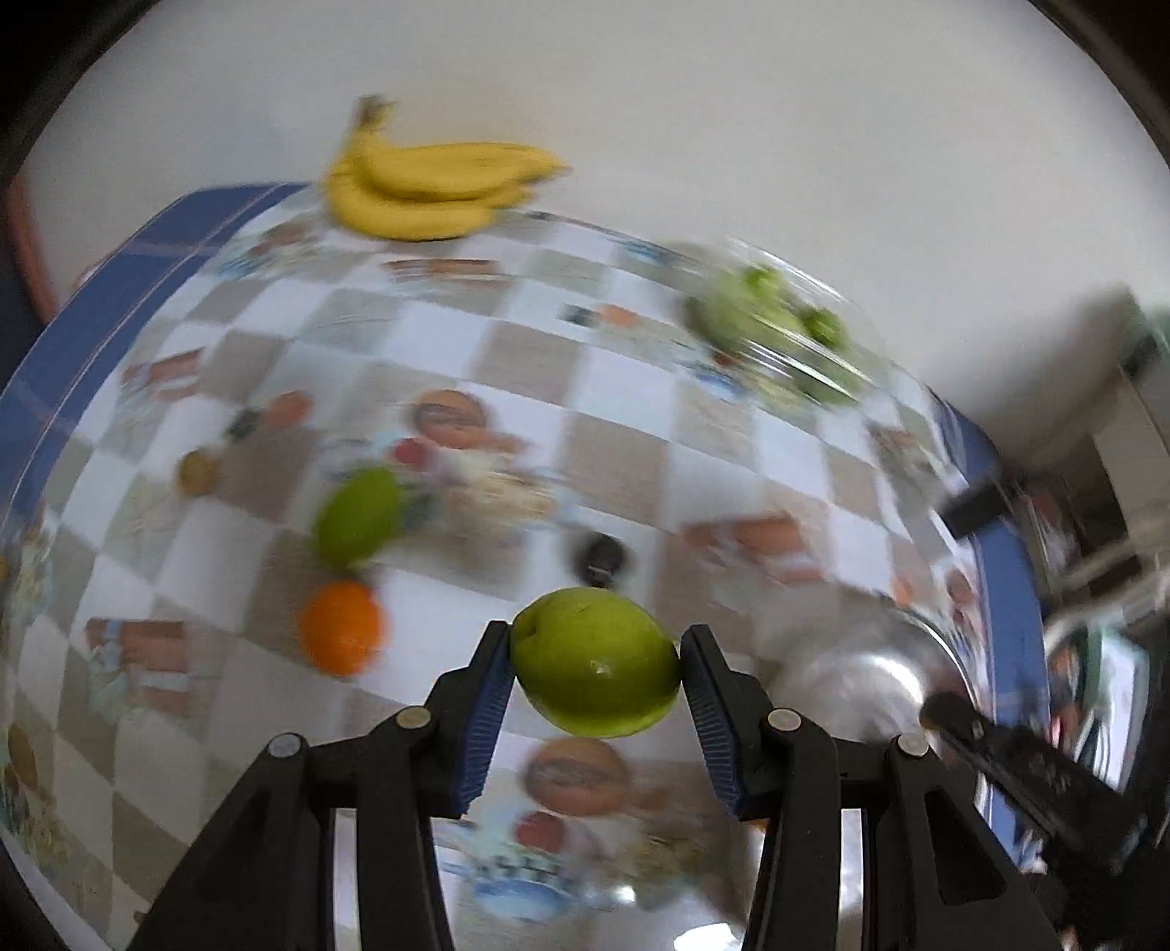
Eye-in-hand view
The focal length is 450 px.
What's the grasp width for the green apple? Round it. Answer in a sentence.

I'd put it at 4 centimeters.

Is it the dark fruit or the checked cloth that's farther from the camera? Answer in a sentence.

The checked cloth sits farther back.

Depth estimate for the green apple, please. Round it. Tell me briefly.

10 centimeters or so.

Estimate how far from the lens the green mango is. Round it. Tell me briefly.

Depth: 18 centimeters.

